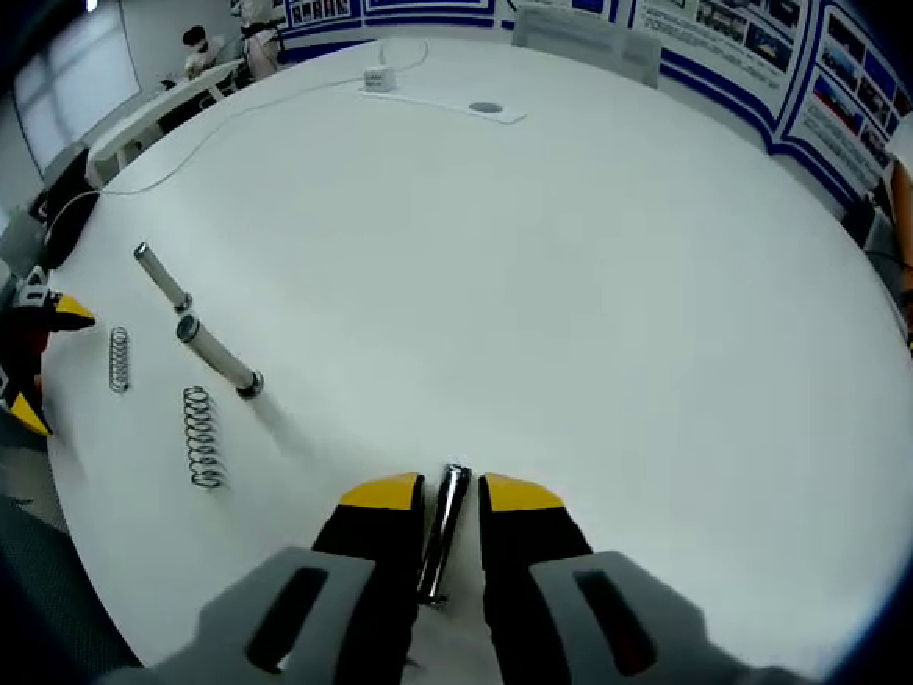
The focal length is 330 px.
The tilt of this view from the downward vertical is 30 degrees.
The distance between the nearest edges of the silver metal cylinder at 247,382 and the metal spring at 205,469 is 0.8 inches.
